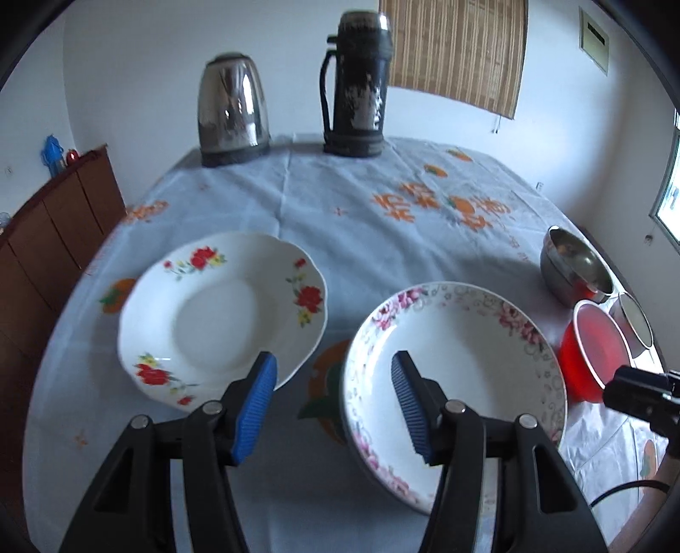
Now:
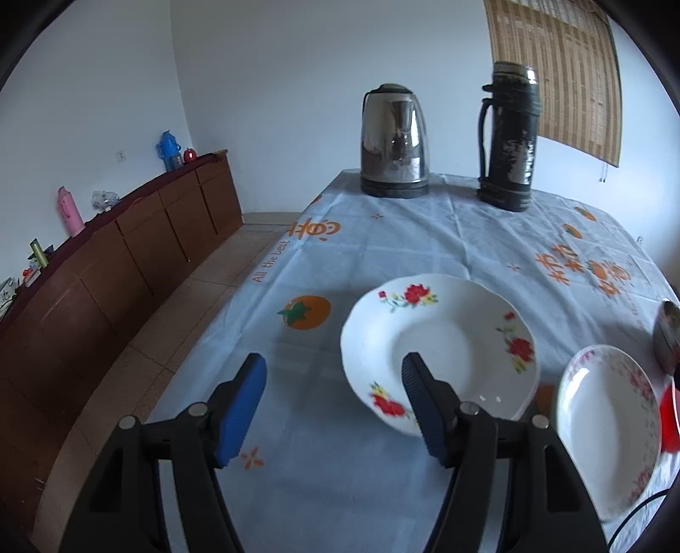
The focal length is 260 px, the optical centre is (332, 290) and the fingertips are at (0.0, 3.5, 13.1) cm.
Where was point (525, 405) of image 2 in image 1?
[300, 366]
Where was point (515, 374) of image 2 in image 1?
[299, 328]
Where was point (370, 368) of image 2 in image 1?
[145, 339]
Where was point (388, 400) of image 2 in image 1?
[154, 369]
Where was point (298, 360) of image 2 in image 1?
[107, 343]
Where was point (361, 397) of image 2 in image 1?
[128, 369]
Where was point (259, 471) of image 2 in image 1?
[85, 450]
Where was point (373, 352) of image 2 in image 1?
[151, 323]
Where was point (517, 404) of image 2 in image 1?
[292, 367]
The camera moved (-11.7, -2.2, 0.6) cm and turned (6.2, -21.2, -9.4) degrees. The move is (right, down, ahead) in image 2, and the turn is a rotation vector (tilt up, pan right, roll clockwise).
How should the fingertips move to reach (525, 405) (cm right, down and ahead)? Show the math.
Match in image 1: (300, 366)
Lens distortion: too large to triangulate
Depth by eye ≈ 14.1 cm
Right of the camera ≈ 14.5 cm
Down from the camera ≈ 8.6 cm
From the fingertips = (right, down, depth) − fingertips = (14.5, 8.6, 14.1) − (0.0, 3.5, 13.1) = (14.5, 5.1, 1.0) cm
Would the fingertips close on that exact spot? no
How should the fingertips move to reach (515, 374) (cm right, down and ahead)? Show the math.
Match in image 1: (299, 328)
Lens distortion: too large to triangulate
Depth by eye ≈ 17.2 cm
Right of the camera ≈ 15.6 cm
Down from the camera ≈ 7.0 cm
From the fingertips = (right, down, depth) − fingertips = (15.6, 7.0, 17.2) − (0.0, 3.5, 13.1) = (15.6, 3.5, 4.1) cm
Would the fingertips close on that exact spot? no
